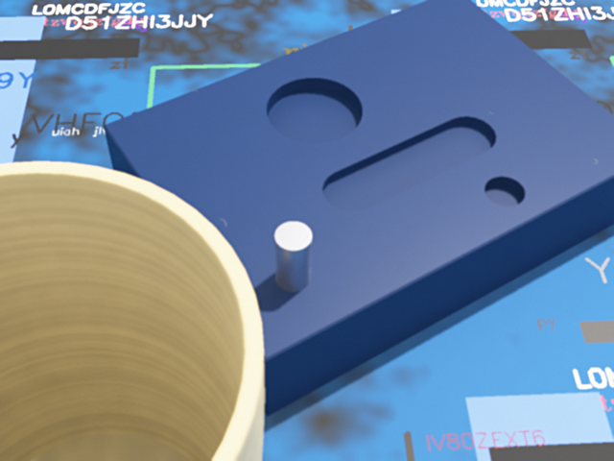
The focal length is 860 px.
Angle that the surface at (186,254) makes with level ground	89°
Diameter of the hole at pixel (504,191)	1 centimetre
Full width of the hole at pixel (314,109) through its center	3 centimetres
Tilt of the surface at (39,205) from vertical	1°
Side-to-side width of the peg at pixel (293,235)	1 centimetre
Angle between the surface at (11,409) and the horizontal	84°
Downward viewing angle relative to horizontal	50°
